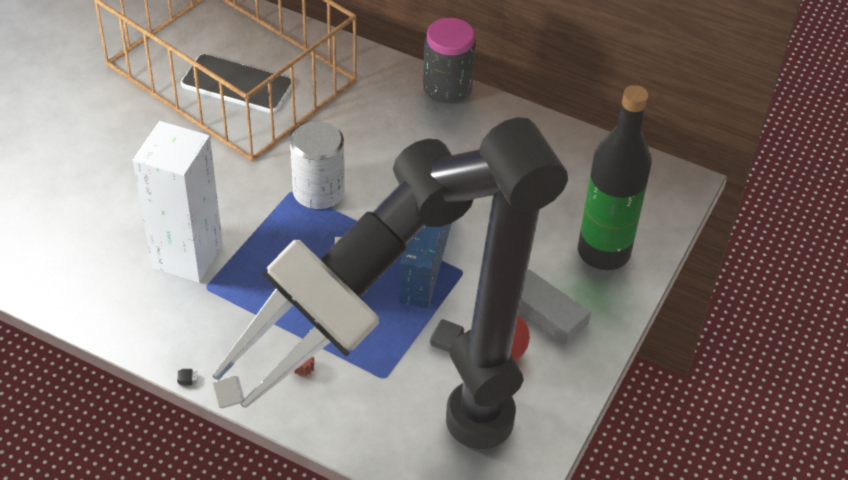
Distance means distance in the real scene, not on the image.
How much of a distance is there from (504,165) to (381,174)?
66.4 cm

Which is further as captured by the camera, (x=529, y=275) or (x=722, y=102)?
(x=722, y=102)

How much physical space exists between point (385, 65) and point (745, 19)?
0.55 metres

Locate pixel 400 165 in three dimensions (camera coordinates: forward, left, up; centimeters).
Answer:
(153.9, 2.6, 8.1)

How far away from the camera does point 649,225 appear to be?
2.02m

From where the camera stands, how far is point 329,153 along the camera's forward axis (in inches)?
76.24

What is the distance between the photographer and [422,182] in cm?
151.0

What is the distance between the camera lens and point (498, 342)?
1.63 m

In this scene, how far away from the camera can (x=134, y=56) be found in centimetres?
221.1

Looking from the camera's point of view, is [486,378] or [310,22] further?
[310,22]

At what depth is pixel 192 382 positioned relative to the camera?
1815mm

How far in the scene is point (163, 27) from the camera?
2252mm

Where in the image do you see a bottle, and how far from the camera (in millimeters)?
(616, 188), 1836 millimeters

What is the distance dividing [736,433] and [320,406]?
107.8 cm

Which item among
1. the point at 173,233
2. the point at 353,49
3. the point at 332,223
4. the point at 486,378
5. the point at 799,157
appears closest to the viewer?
the point at 486,378

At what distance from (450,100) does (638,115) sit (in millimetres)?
451

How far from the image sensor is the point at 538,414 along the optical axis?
1804 millimetres

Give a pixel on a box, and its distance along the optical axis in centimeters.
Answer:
[179, 200], 180.1 centimeters

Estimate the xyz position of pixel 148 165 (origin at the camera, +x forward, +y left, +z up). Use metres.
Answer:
(1.770, 0.345, 0.093)
